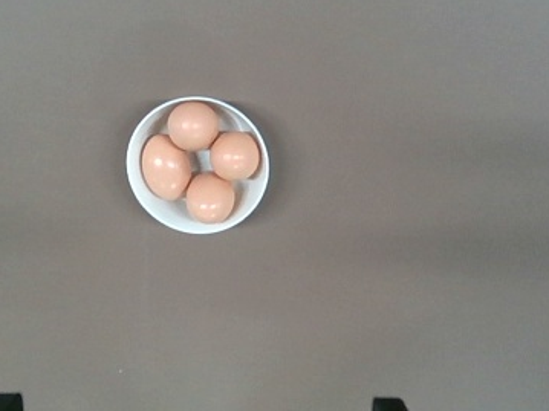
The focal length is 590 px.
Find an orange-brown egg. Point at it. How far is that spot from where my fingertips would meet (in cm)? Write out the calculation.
Where the fingertips would meet: pixel (203, 410), depth ~ 16.4 cm
Orange-brown egg: pixel (210, 193), depth ~ 49.6 cm
Forward = object depth - fingertip depth = 49.6 - 16.4 = 33.2 cm
Right of the fingertips ~ -1.6 cm
Down from the fingertips ~ -6.1 cm
Distance = sqrt(forward**2 + right**2 + down**2) = sqrt(33.2**2 + (-1.6)**2 + (-6.1)**2) = 33.8 cm
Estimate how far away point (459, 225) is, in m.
0.547
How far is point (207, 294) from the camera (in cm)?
58.5
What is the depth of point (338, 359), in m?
0.604
